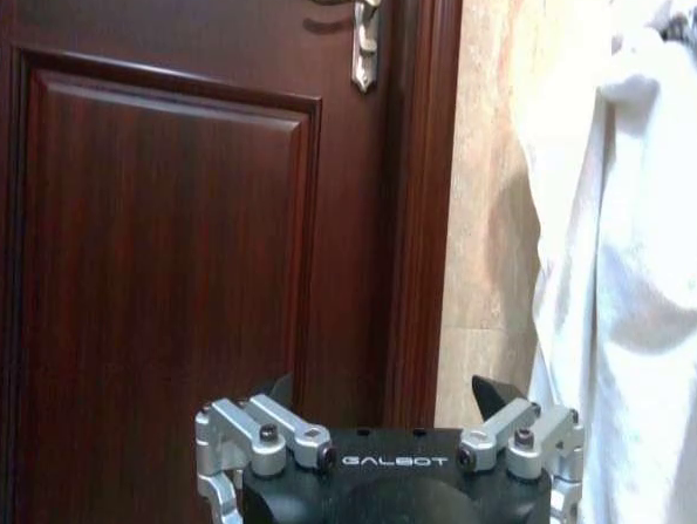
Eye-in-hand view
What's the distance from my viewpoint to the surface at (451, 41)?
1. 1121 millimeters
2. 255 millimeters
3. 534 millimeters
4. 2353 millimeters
3.

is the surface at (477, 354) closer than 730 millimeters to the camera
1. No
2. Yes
2.

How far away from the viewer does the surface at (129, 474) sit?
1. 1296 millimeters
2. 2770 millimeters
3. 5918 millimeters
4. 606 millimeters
4.

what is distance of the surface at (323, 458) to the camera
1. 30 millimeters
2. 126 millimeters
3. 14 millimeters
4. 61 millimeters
2.

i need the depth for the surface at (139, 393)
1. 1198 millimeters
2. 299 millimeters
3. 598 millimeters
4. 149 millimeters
3.

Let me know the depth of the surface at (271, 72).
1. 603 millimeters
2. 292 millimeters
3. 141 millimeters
1.

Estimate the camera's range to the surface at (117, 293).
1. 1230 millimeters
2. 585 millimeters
2.

